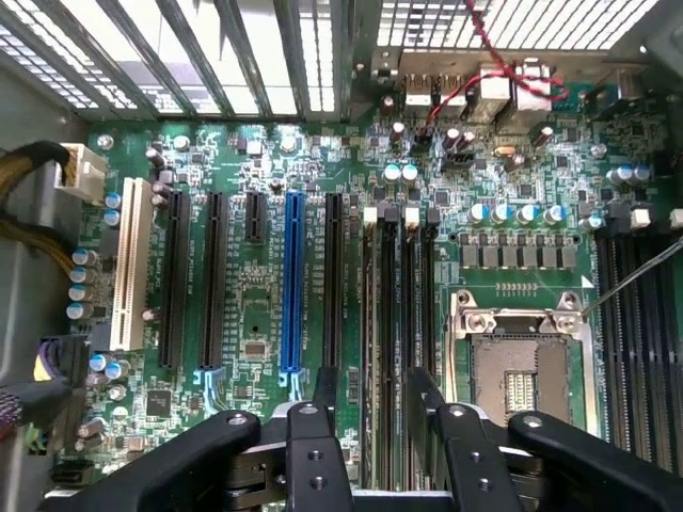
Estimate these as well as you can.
Straight-line distance, the point at <194, 370> to the ram at <370, 320>: 9.0 cm.
Straight-line distance, the point at <180, 382> to the empty processor socket at <523, 363>: 17.4 cm.
Straight-line distance, the point at <137, 63> to the point at <570, 156>: 22.2 cm.
Straight-line distance, the point at <404, 299> to the point at <220, 350>: 9.8 cm.
Along the camera's viewing axis, the ram at <370, 320> is 21.5 cm out.
The estimated depth of the point at <361, 380> from the camera is 21.2 cm.
In camera coordinates, the empty processor socket at <523, 363> has a depth of 21.2 cm.
The distance between the lens and the point at <404, 299> is 21.6 cm.
